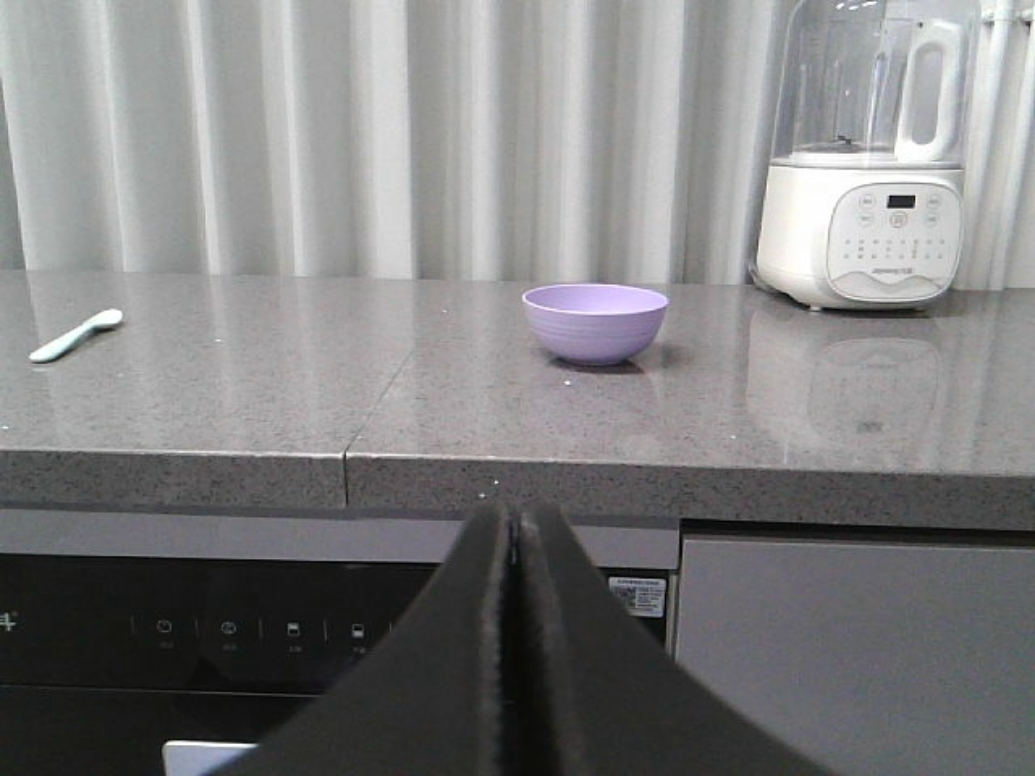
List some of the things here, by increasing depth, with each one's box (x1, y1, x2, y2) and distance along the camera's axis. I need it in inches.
- purple bowl: [522, 285, 668, 365]; 27.1 in
- white blender: [754, 0, 980, 309]; 35.0 in

